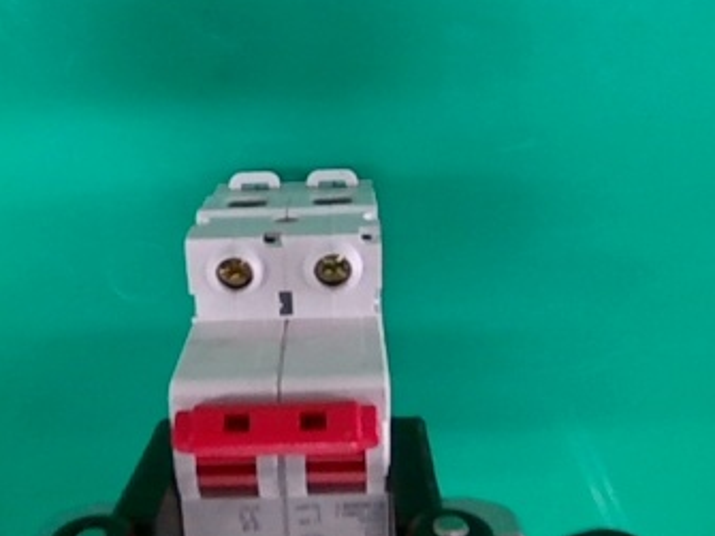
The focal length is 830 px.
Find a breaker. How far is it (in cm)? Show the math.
Location: (280, 393)
Edges: (170, 393), (388, 383)
Span in pixels = √((388 - 170)² + (393 - 383)²) = 218 px
True span ≈ 3.5 cm
Distance from the camera = focal length × true span / span in pixels = 830 × 3.5 / 218 = 13.3 cm
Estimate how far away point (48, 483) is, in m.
0.212
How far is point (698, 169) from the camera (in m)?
0.189
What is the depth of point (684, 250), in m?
0.194
